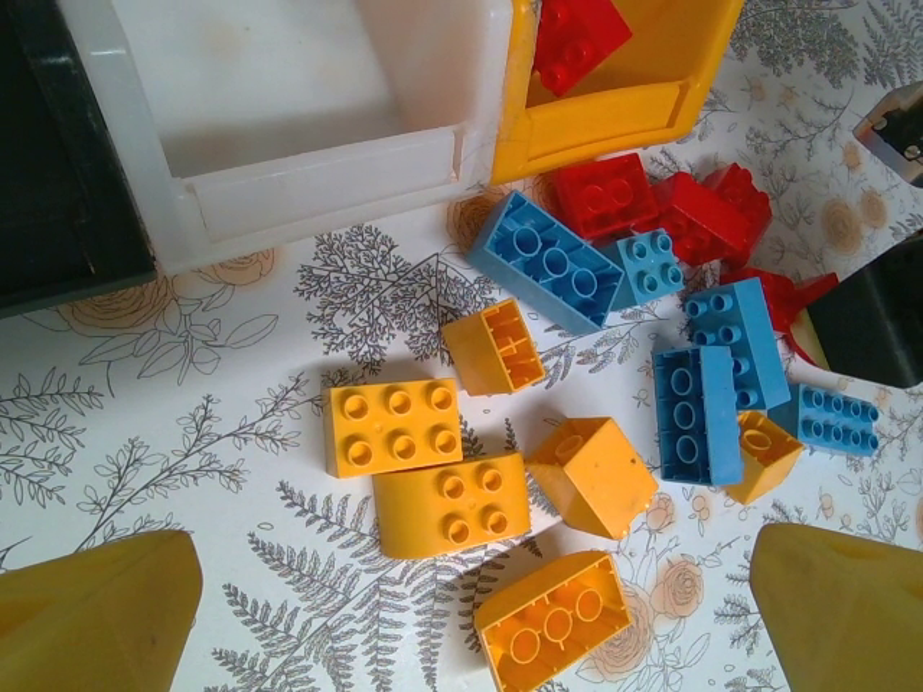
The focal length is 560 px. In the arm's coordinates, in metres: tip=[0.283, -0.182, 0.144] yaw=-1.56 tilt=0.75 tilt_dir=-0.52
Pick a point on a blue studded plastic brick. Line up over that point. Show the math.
Blue studded plastic brick: at (530, 253)
Spot straight below the gripper: (328, 496)
Error right in the picture ≈ 0.077 m
Error up in the picture ≈ 0.097 m
Picture right, in the arm's axes = (cos(yaw), sin(yaw)) = (cos(-1.56), sin(-1.56)) = (0.011, -1.000)
Picture up, in the arm's axes = (-sin(yaw), cos(yaw)) = (1.000, 0.011)
Move = error right × picture right + error up × picture up = 0.077 × (0.011, -1.000) + 0.097 × (1.000, 0.011) = (0.098, -0.076) m
Goal = tip + move = (0.283, -0.182) + (0.098, -0.076) = (0.381, -0.258) m
Length of the move = √(0.098² + (-0.076)²) = 0.124 m
Lined up before the move (within 0.02 m)? 0.124 ≥ 0.02, so no
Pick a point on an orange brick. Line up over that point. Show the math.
Orange brick: at (587, 467)
Spot straight below the gripper: (328, 496)
Error right in the picture ≈ 0.095 m
Error up in the picture ≈ 0.008 m
Picture right, in the arm's axes = (cos(yaw), sin(yaw)) = (cos(-1.56), sin(-1.56)) = (0.011, -1.000)
Picture up, in the arm's axes = (-sin(yaw), cos(yaw)) = (1.000, 0.011)
Move = error right × picture right + error up × picture up = 0.095 × (0.011, -1.000) + 0.008 × (1.000, 0.011) = (0.009, -0.095) m
Goal = tip + move = (0.283, -0.182) + (0.009, -0.095) = (0.292, -0.277) m
Length of the move = √(0.009² + (-0.095)²) = 0.095 m
Lined up before the move (within 0.02 m)? 0.095 ≥ 0.02, so no
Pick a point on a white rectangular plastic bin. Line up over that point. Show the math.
White rectangular plastic bin: at (270, 123)
Spot straight below the gripper: (328, 496)
Error right in the picture ≈ -0.027 m
Error up in the picture ≈ 0.140 m
Picture right, in the arm's axes = (cos(yaw), sin(yaw)) = (cos(-1.56), sin(-1.56)) = (0.011, -1.000)
Picture up, in the arm's axes = (-sin(yaw), cos(yaw)) = (1.000, 0.011)
Move = error right × picture right + error up × picture up = -0.027 × (0.011, -1.000) + 0.140 × (1.000, 0.011) = (0.140, 0.029) m
Goal = tip + move = (0.283, -0.182) + (0.140, 0.029) = (0.423, -0.153) m
Length of the move = √(0.140² + 0.029²) = 0.143 m
Lined up before the move (within 0.02 m)? 0.143 ≥ 0.02, so no
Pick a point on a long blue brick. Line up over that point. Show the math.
Long blue brick: at (729, 316)
Spot straight below the gripper: (328, 496)
Error right in the picture ≈ 0.187 m
Error up in the picture ≈ 0.078 m
Picture right, in the arm's axes = (cos(yaw), sin(yaw)) = (cos(-1.56), sin(-1.56)) = (0.011, -1.000)
Picture up, in the arm's axes = (-sin(yaw), cos(yaw)) = (1.000, 0.011)
Move = error right × picture right + error up × picture up = 0.187 × (0.011, -1.000) + 0.078 × (1.000, 0.011) = (0.080, -0.186) m
Goal = tip + move = (0.283, -0.182) + (0.080, -0.186) = (0.363, -0.368) m
Length of the move = √(0.080² + (-0.186)²) = 0.202 m
Lined up before the move (within 0.02 m)? 0.202 ≥ 0.02, so no
